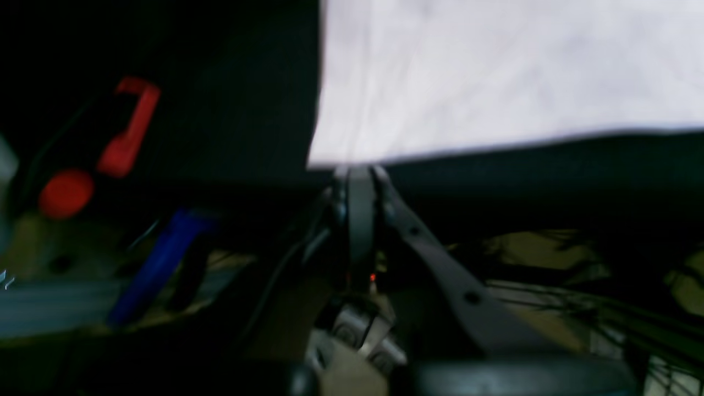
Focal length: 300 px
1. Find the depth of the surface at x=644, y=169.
Approximately 0.101 m.
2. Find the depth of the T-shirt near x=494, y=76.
Approximately 0.120 m.
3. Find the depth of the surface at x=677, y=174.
Approximately 0.099 m.
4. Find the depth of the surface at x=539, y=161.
Approximately 0.111 m.
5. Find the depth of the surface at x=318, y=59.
Approximately 0.152 m.
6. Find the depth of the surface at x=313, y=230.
Approximately 0.086 m.
